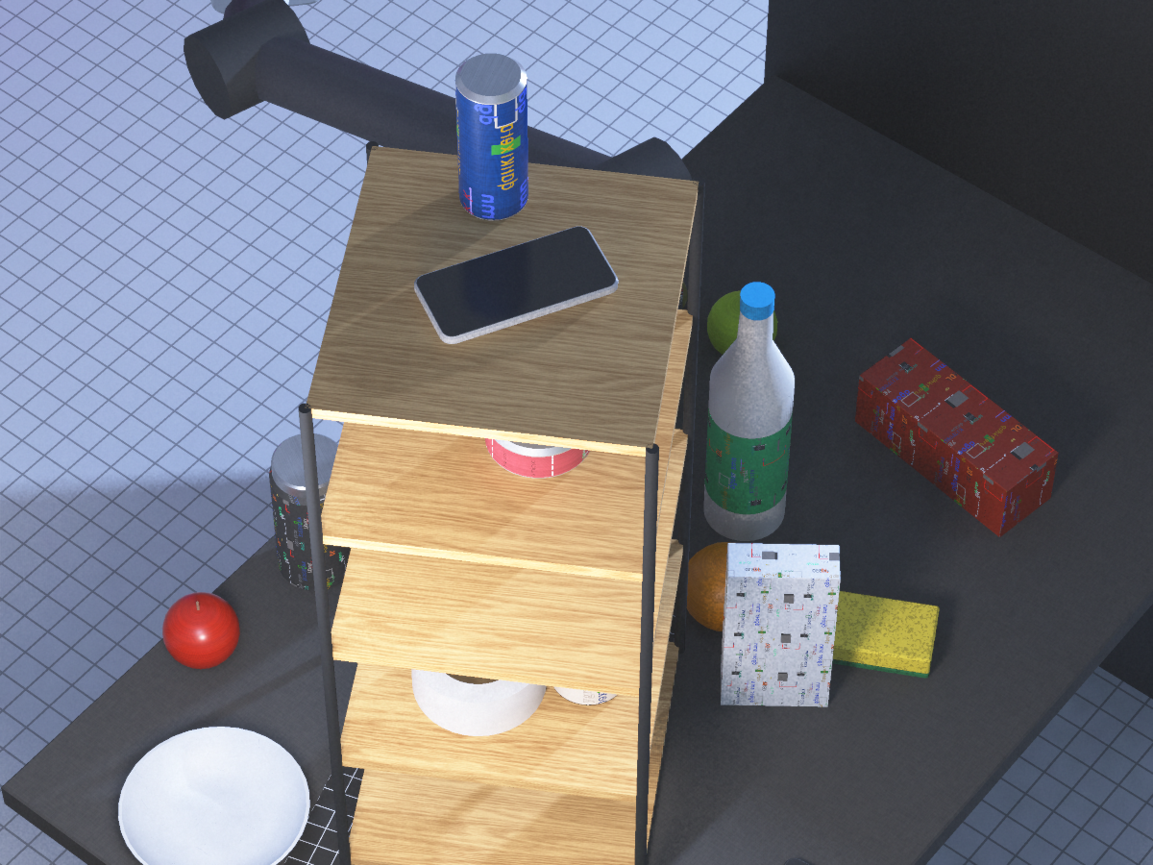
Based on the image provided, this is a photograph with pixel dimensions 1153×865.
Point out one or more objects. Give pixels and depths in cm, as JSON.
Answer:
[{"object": "sponge", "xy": [885, 634], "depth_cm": 319.1}, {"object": "bottle", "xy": [748, 426], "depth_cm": 316.4}]

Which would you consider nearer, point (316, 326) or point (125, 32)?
point (316, 326)

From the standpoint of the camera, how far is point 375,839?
10.077 feet

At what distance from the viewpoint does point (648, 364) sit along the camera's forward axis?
103.17 inches

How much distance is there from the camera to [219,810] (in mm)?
3098

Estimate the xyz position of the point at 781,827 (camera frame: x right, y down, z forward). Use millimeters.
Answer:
(179, 344, 3093)

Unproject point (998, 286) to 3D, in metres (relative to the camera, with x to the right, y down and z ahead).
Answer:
(0.416, -0.143, 3.494)

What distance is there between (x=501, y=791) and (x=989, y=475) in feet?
1.784

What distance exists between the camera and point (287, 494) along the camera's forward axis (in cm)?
315.4

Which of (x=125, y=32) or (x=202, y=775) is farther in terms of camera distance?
(x=125, y=32)

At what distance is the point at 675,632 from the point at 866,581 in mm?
197

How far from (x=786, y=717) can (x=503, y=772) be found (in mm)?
340

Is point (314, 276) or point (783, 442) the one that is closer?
point (783, 442)

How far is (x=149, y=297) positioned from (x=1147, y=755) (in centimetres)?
132.8

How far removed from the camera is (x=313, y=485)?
2656 millimetres

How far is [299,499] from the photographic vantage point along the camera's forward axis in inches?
124.06

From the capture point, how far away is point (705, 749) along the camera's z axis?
314.5cm

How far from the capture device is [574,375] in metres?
2.614
